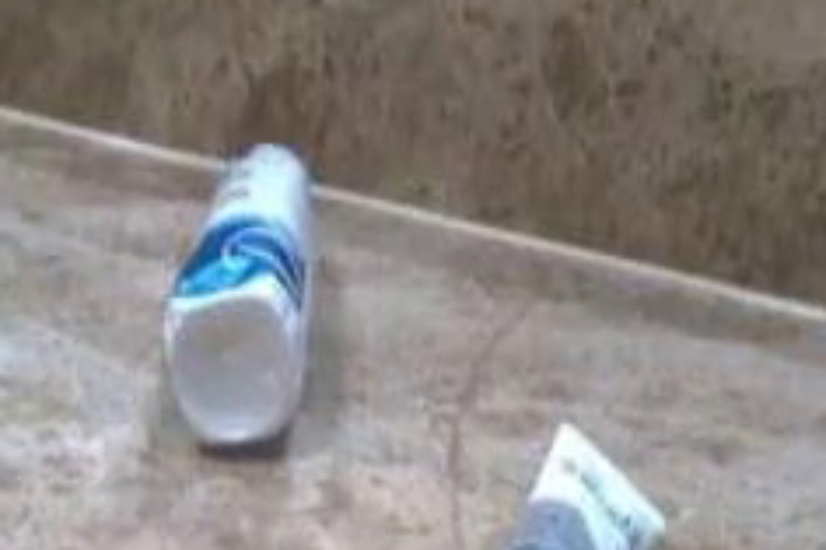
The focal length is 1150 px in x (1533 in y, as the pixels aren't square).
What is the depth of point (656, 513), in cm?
29.7
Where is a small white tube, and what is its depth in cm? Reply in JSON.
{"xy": [236, 327], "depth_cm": 29.2}
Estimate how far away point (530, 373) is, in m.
0.370
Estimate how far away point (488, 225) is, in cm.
47.8
